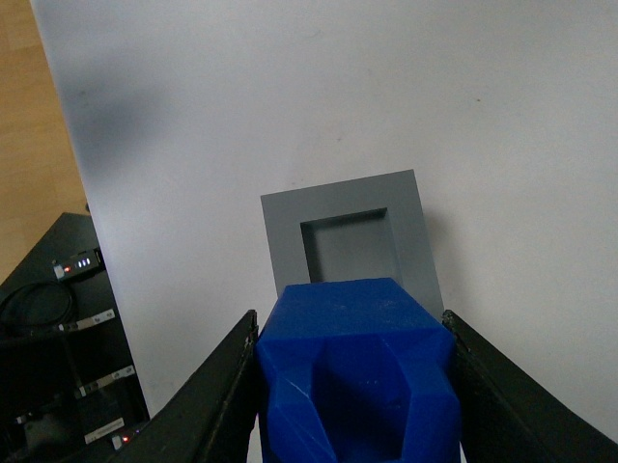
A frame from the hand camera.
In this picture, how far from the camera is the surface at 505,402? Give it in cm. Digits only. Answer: 6.9
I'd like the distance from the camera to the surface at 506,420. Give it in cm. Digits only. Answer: 6.9
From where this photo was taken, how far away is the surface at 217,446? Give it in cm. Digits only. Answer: 6.6
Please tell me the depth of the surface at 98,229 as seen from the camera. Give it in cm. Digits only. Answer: 29.7
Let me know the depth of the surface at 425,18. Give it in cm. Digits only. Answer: 32.7
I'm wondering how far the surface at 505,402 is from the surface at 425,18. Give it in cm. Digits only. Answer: 34.3
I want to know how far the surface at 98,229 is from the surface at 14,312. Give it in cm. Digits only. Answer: 81.3
